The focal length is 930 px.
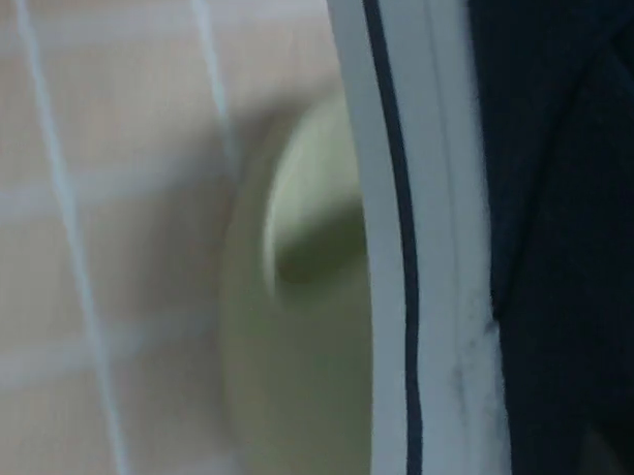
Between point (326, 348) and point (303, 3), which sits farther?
point (303, 3)

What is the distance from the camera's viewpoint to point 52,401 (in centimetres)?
24.6

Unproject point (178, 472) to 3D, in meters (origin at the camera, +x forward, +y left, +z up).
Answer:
(0.256, 0.038, -0.065)

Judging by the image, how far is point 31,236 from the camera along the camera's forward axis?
250 millimetres

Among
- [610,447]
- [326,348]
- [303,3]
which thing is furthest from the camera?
[303,3]

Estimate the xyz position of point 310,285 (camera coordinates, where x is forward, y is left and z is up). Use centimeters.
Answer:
(24.8, 0.2, -1.3)

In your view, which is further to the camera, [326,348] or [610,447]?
[326,348]

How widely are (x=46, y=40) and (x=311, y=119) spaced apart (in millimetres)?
76

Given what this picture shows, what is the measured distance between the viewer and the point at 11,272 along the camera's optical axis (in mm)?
246

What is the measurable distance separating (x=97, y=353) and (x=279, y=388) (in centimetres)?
5.2

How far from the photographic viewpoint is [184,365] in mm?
261

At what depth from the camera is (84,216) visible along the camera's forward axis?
25.6 centimetres

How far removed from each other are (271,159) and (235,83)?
0.096 feet

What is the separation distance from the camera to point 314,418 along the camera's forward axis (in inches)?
9.24

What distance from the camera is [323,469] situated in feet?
0.773

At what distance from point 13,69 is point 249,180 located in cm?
7.1

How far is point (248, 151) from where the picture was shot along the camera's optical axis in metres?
0.276

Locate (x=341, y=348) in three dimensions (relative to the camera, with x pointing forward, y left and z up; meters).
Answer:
(0.236, -0.006, -0.028)

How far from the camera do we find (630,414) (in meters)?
0.106

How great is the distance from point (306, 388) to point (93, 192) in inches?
3.19

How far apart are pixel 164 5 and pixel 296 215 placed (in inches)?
2.93

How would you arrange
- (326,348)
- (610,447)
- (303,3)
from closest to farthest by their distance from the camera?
(610,447)
(326,348)
(303,3)
